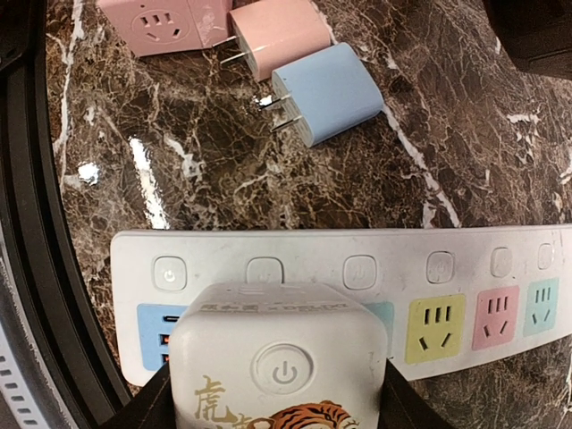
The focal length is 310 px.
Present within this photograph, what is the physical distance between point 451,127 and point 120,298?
20.7 centimetres

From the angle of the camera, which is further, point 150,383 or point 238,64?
point 238,64

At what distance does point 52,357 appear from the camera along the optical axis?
0.487ft

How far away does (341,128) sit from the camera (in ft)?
0.479

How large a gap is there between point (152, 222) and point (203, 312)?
101mm

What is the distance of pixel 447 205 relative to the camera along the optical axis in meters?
0.164

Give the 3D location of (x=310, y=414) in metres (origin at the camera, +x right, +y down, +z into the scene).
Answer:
(0.008, 0.048, 0.063)

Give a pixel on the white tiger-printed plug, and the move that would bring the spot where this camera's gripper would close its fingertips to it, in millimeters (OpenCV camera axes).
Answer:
(279, 349), offset (0, -22, -30)

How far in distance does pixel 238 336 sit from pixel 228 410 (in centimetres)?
2.0

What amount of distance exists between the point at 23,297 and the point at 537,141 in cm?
37.9

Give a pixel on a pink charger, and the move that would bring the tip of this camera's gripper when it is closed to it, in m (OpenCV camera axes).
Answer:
(278, 37), offset (0.000, -0.141, 0.042)

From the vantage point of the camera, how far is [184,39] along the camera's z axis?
14.4cm

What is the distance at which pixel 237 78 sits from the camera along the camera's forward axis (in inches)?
6.33

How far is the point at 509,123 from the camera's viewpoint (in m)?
0.168

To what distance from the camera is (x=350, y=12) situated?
0.166 metres

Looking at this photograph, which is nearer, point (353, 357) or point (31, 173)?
point (353, 357)

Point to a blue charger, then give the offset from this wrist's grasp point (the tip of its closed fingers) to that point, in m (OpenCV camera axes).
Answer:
[326, 89], offset (0.023, -0.112, 0.043)

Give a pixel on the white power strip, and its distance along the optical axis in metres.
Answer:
[357,269], 0.127 metres

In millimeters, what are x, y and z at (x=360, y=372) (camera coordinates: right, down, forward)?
(20, 38, 66)

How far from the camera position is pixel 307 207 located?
0.525ft

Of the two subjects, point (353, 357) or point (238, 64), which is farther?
point (238, 64)
